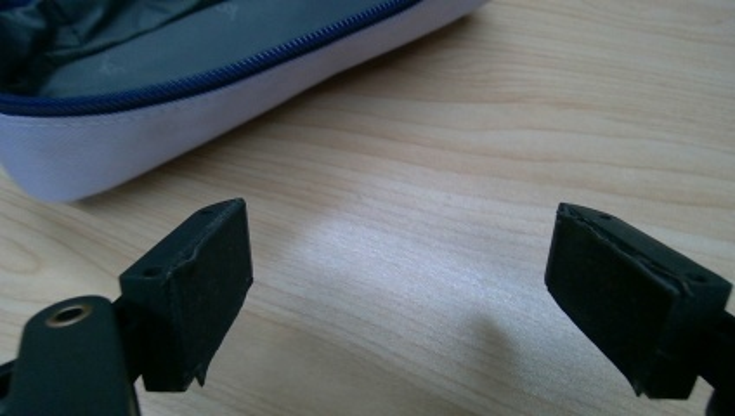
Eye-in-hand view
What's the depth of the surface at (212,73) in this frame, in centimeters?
Approx. 10.6 cm
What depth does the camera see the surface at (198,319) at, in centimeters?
Approx. 7.0 cm
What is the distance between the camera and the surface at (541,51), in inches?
Approx. 7.2 in
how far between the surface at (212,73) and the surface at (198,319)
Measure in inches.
Approx. 2.8 in
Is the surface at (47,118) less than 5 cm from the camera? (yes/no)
No
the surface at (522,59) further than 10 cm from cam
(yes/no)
Yes
